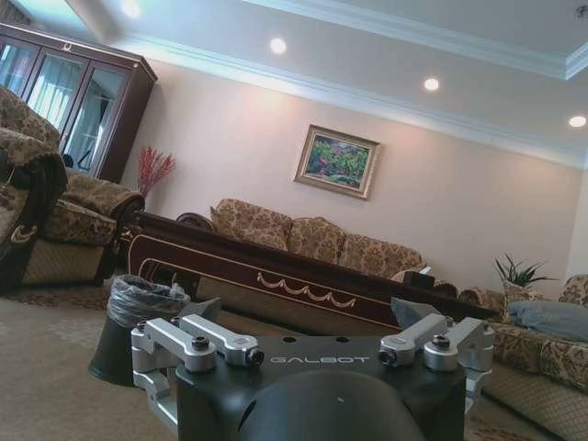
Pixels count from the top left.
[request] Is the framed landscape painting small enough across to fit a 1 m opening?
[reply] yes
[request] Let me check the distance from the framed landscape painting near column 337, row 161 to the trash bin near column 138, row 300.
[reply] around 3.08 m
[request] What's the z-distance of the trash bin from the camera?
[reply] around 1.01 m
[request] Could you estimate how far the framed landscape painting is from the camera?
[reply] around 3.81 m
